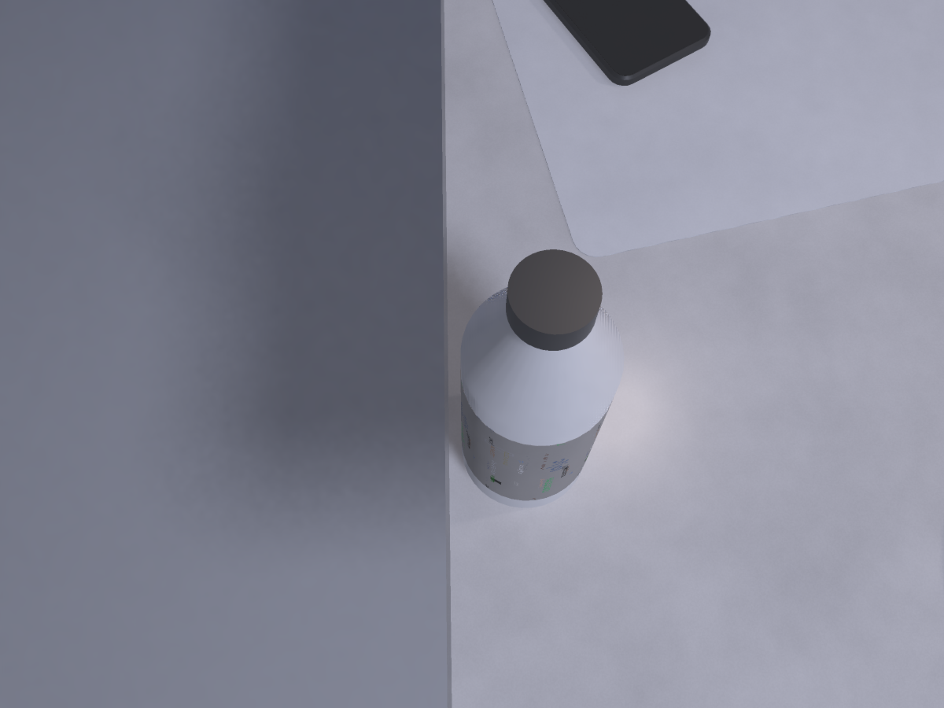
- the bottle at (537, 380)/pixel (75, 263) closer to camera: The bottle at (537, 380).
- farther target (pixel (527, 289), pixel (578, 6)): Pixel (578, 6).
- more distant of pixel (211, 418) / pixel (767, 384): Pixel (211, 418).
- farther of pixel (575, 461) and pixel (539, 420): Pixel (575, 461).
- spatial distance the bottle at (537, 380) to pixel (575, 461): 0.081 m.
- pixel (75, 263) to pixel (211, 418) dist: 0.340 m.
- pixel (527, 289) → pixel (539, 420) length: 0.054 m.
- 3D dist pixel (578, 6) to pixel (767, 384): 0.250 m.
